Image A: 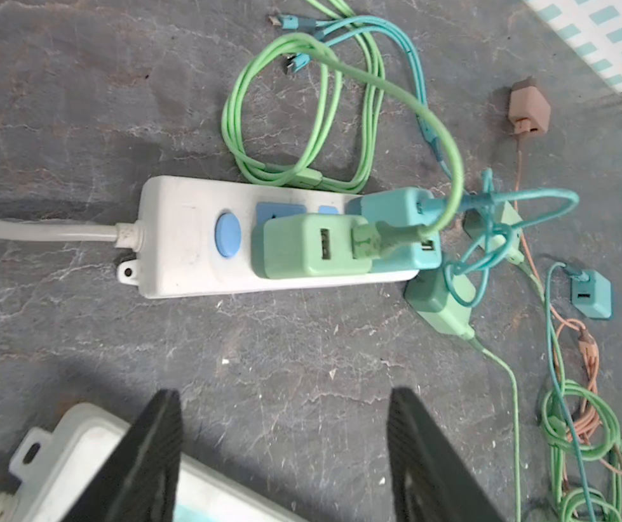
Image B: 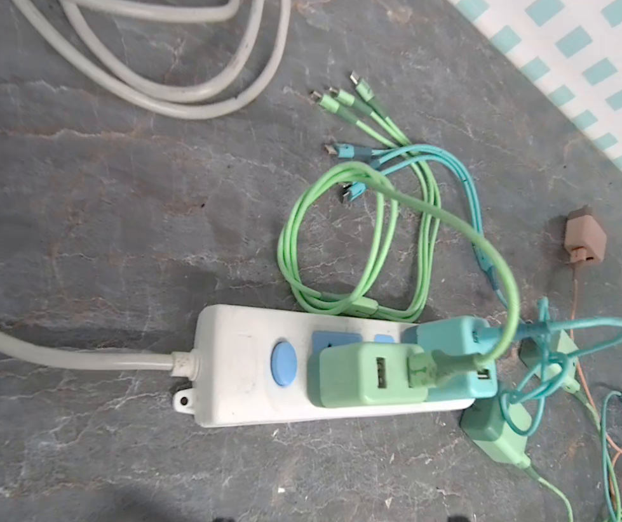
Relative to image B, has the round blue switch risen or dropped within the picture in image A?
risen

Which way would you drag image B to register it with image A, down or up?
up

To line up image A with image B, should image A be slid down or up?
down

